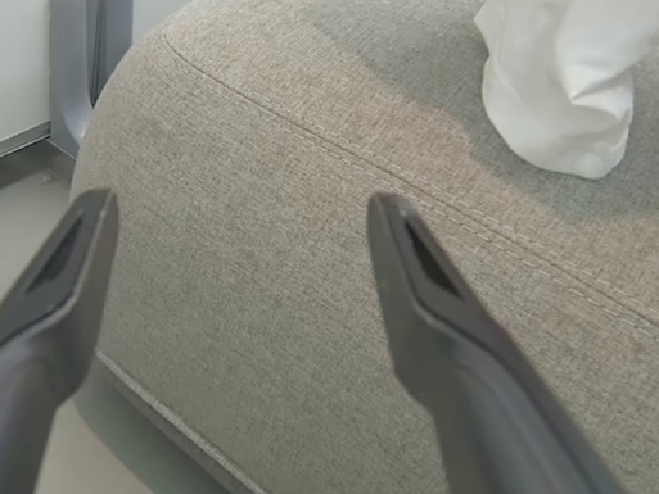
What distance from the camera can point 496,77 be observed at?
0.942 feet

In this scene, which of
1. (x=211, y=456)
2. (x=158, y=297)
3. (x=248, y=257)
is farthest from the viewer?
(x=211, y=456)

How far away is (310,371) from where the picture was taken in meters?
0.309

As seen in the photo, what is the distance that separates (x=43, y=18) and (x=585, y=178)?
498 millimetres

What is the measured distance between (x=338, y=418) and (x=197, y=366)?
8.9 cm

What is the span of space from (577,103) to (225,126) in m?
0.152

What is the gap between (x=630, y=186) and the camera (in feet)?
0.938

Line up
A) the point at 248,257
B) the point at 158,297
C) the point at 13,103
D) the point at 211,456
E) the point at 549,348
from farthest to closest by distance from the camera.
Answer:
the point at 13,103, the point at 211,456, the point at 158,297, the point at 248,257, the point at 549,348

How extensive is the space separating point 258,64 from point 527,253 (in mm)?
153

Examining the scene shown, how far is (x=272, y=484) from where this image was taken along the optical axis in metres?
0.367

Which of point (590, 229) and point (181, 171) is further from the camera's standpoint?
point (181, 171)

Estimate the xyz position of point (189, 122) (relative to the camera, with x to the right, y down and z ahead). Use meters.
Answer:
(-0.070, -0.063, 0.308)

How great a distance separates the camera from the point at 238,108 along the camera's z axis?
0.301 meters

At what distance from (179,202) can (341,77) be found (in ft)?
0.336

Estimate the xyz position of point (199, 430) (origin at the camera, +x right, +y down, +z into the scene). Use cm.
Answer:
(-7.9, 11.1, 38.6)

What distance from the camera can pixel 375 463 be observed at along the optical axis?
313 millimetres

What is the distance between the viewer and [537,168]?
0.286 meters

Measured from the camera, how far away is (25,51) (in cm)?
55.4

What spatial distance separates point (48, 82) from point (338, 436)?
0.483 meters

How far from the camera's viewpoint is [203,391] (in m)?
0.361

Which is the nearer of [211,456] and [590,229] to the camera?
[590,229]

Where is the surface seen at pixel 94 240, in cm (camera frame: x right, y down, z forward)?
(-3.5, -0.1, 9.1)

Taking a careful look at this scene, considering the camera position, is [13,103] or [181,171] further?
[13,103]
